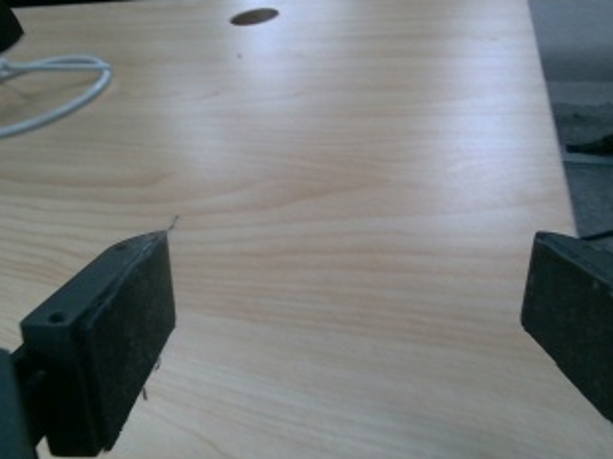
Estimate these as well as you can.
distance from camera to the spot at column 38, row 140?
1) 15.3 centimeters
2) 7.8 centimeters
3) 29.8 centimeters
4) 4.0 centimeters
3
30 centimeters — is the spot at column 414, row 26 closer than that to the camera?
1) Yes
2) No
2
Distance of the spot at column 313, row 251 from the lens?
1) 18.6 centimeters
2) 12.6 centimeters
1
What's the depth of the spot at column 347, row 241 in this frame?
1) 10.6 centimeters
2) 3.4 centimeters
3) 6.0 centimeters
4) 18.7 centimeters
4
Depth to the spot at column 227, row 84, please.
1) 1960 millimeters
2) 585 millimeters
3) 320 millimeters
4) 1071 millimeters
3
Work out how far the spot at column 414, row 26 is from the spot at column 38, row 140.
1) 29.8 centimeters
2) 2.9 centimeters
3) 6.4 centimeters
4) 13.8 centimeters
1
